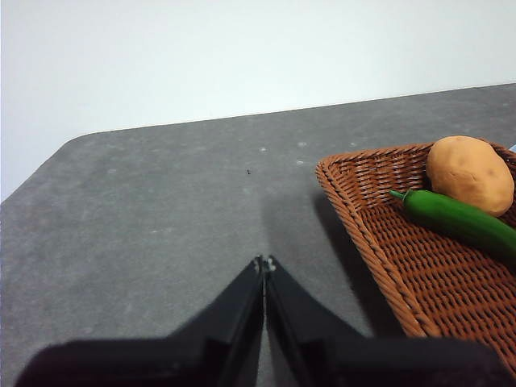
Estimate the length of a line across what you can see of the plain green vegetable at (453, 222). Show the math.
Real size: about 3.1 cm
Edge pixels: (448, 236), (463, 203)
Apparent size = sqrt((463 - 448)^2 + (236 - 203)^2) = 36 px
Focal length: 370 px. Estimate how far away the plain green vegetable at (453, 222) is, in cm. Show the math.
Distance = focal length * real size / apparent size = 370 * 3.1 / 36 = 31.9 cm
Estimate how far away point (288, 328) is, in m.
0.083
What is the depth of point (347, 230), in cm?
27.9
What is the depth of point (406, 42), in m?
0.752
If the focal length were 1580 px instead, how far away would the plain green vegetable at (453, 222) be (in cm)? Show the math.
Distance = focal length * real size / apparent size = 1580 * 3.1 / 36 = 136.1 cm
